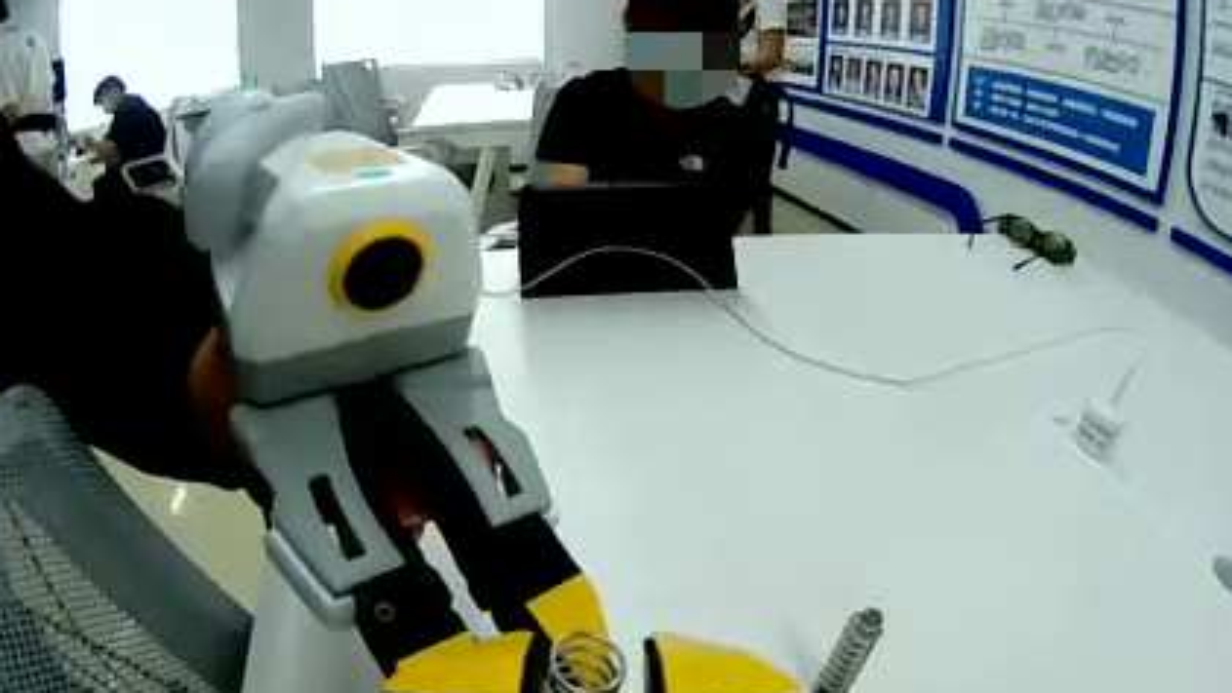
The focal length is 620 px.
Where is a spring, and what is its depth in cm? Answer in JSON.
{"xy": [861, 633], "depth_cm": 20.2}
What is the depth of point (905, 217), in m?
2.889
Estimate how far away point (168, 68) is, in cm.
350.7
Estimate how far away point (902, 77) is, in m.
2.666
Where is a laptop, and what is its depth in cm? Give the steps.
Pixel: (659, 217)
Edges: (518, 243), (729, 235)
Span in the image = √((729 - 518)² + (243 - 235)²) = 211 px
Real span ≈ 21.4 cm
Distance = focal length × real span / span in the image = 620 × 21.4 / 211 = 62.9 cm
